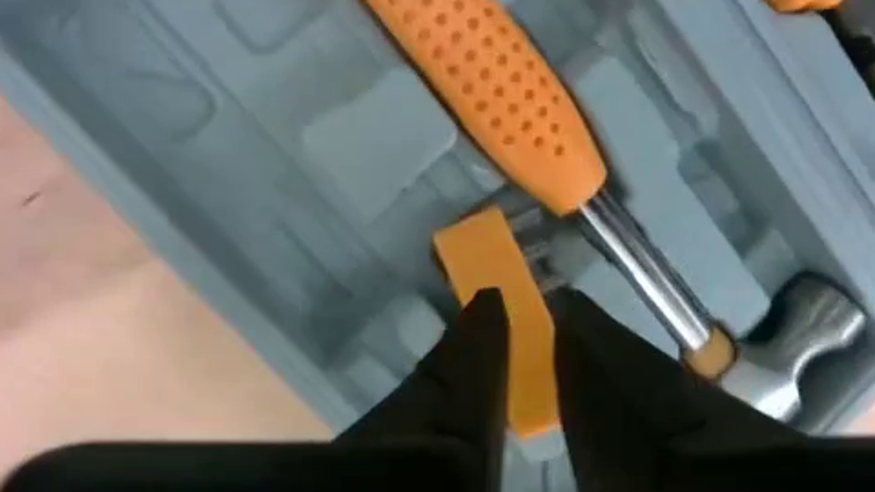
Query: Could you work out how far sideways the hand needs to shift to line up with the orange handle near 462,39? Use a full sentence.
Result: Lining my fingers up with the orange handle near 462,39 takes a sideways move of 1.6 cm left.
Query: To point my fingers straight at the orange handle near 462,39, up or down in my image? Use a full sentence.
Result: To point right at the orange handle near 462,39, the image-frame shift for the gripper is up.
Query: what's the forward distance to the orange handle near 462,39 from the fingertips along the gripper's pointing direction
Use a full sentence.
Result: Along the tool axis, the orange handle near 462,39 sits beyond the tool tip by 3.2 cm.
